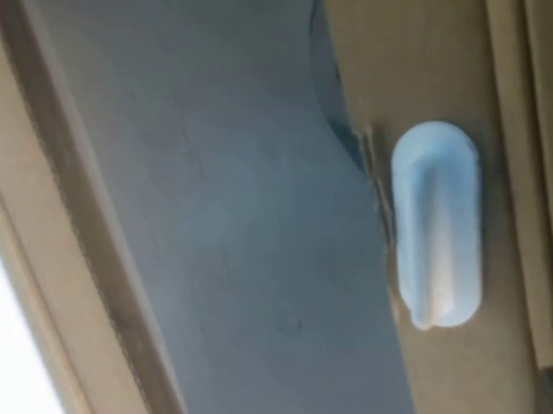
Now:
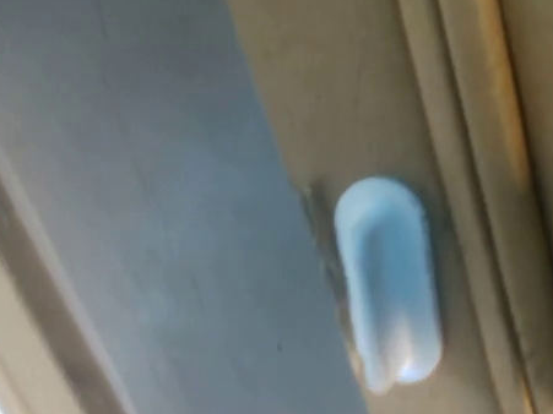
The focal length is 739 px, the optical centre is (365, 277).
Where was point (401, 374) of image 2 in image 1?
[440, 317]
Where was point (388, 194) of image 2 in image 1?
[446, 136]
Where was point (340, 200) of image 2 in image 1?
[399, 141]
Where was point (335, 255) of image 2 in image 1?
[388, 197]
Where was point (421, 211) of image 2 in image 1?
[476, 155]
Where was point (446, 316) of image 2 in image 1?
[489, 260]
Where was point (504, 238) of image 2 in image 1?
[552, 182]
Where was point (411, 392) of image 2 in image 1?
[448, 334]
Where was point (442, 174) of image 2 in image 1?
[498, 120]
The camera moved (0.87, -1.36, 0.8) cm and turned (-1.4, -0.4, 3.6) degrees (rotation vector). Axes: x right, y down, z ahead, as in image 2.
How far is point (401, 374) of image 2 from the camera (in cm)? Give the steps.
Same point in image 1: (440, 317)
Lens distortion: small
Corrected for the turn = (440, 317) rotated by (1.4, 0.4, -3.6) degrees = (447, 294)
Parallax in y = 294 - 374 = -80 px
Pixels from centre = 294 - 277 = 17 px
Depth = (focal length * move down - pixels from centre * move ahead) / parallax = (739 * (-1.36) - 17 * 0.8) / (-80) = (-1005.04 - 13.6) / (-80) = -1018.64 / (-80) = 12.7 cm
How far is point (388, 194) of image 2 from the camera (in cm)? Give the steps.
Same point in image 1: (446, 136)
Lens distortion: small
Corrected for the turn = (446, 136) rotated by (1.4, 0.4, -3.6) degrees = (442, 112)
Parallax in y = 112 - 194 = -82 px
Pixels from centre = 112 - 277 = -165 px
Depth = (focal length * move down - pixels from centre * move ahead) / parallax = (739 * (-1.36) - (-165) * 0.8) / (-82) = (-1005.04 - (-132)) / (-82) = -873.04 / (-82) = 10.6 cm
